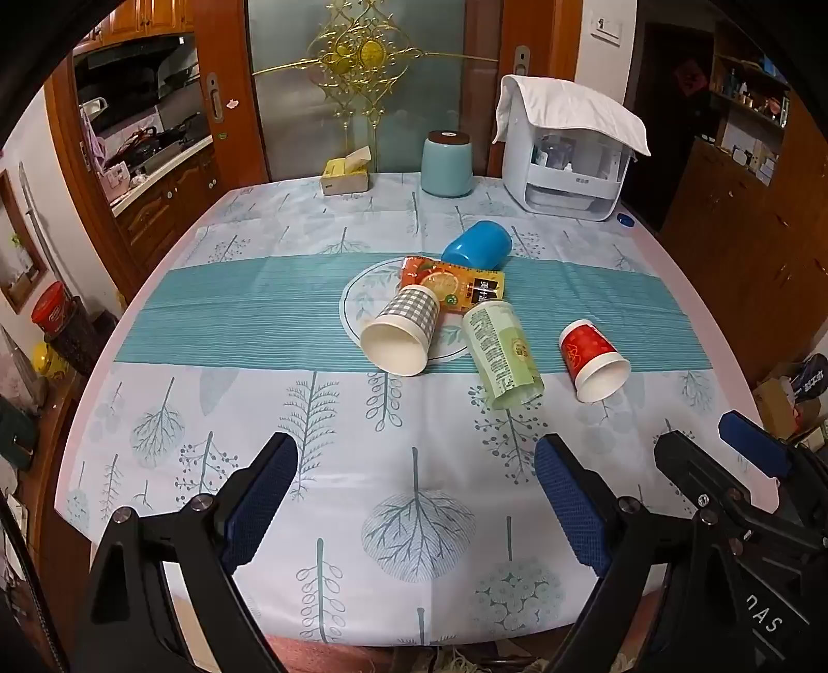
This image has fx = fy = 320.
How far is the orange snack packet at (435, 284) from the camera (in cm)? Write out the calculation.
Actual size ≈ 12.2 cm
Opposite edges: (400, 277), (502, 297)
Apparent size = √((502 − 400)² + (297 − 277)²) = 104 px
Distance from the camera = focal length × actual size / apparent size = 320 × 12.2 / 104 = 37.5 cm
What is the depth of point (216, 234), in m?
0.553
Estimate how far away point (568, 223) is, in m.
0.587
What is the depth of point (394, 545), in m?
0.239
